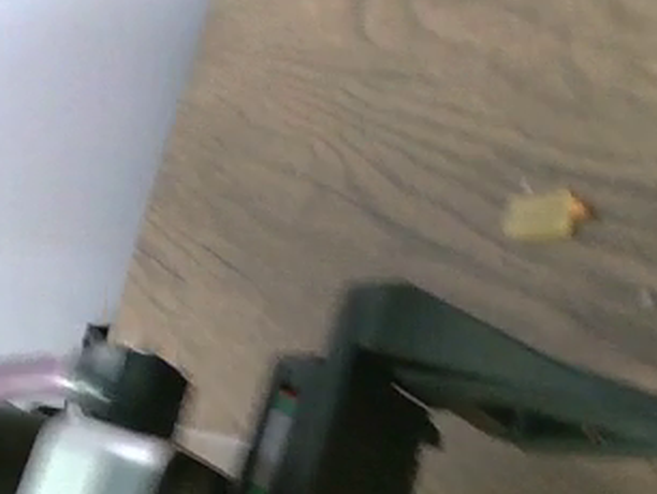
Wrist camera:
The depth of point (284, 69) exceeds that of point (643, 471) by 10.0 inches.
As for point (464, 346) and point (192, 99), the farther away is point (192, 99).
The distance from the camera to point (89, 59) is 25.7 inches.
